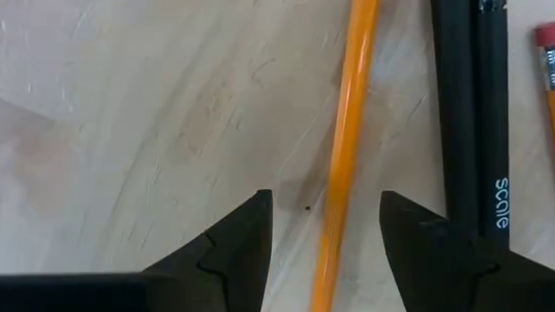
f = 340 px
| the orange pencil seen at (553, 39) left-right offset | Right by 6.3 cm. |
